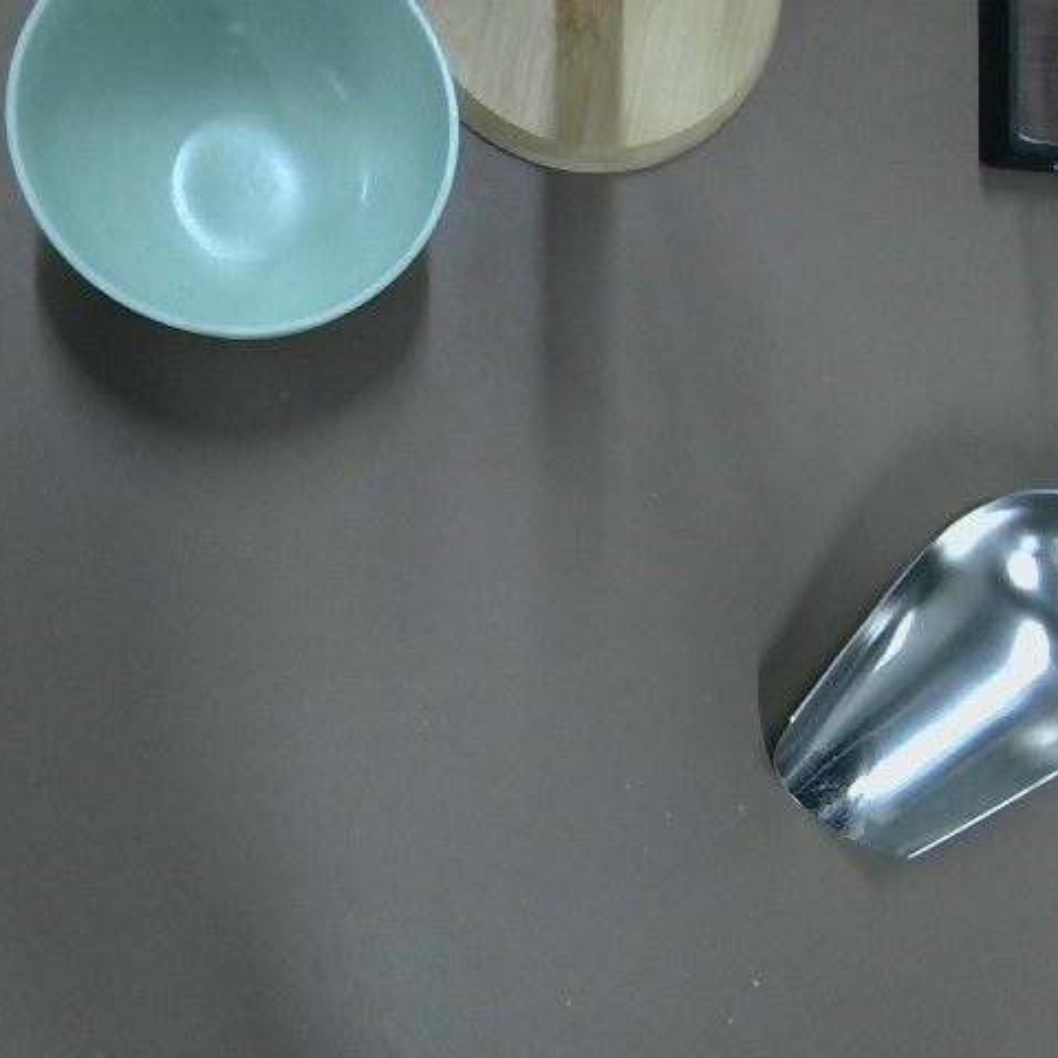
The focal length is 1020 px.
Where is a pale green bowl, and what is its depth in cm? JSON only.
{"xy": [236, 164], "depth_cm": 35.4}
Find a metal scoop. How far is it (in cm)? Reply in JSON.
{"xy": [1001, 662], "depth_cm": 37.2}
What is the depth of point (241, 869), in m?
0.351
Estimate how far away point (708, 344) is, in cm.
38.3
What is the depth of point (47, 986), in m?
0.341
